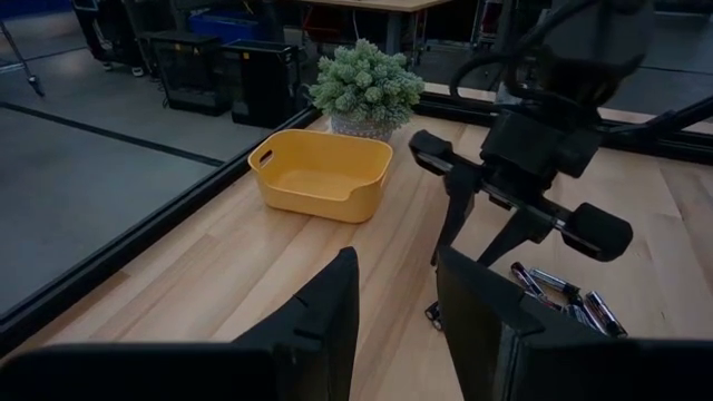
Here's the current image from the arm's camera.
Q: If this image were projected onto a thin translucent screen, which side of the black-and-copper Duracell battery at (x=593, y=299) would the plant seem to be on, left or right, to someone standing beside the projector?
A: left
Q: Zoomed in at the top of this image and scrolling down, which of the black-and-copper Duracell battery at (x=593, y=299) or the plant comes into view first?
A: the plant
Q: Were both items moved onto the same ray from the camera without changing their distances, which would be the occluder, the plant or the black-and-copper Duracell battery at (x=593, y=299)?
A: the black-and-copper Duracell battery
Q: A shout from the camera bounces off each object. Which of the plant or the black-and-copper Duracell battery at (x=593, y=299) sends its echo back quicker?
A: the black-and-copper Duracell battery
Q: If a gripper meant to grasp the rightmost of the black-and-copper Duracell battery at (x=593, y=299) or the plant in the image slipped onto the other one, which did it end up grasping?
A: the plant
